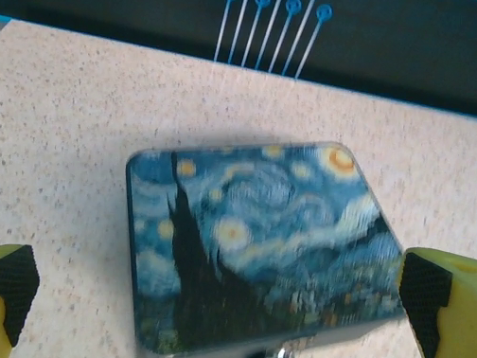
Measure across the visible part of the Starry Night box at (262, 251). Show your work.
True size ≈ 17.1 cm
Endpoints: (132, 257), (399, 245)
Size in pixels = √((399 − 132)² + (257 − 245)²) = 267 px
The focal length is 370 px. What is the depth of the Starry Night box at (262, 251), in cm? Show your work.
Depth = focal length × true size ÷ size in pixels = 370 × 17.1 ÷ 267 = 23.7 cm
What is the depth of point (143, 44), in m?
0.486
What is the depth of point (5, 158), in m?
0.319
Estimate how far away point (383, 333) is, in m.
0.275
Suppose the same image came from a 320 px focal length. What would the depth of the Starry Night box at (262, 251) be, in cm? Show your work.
Depth = focal length × true size ÷ size in pixels = 320 × 17.1 ÷ 267 = 20.5 cm
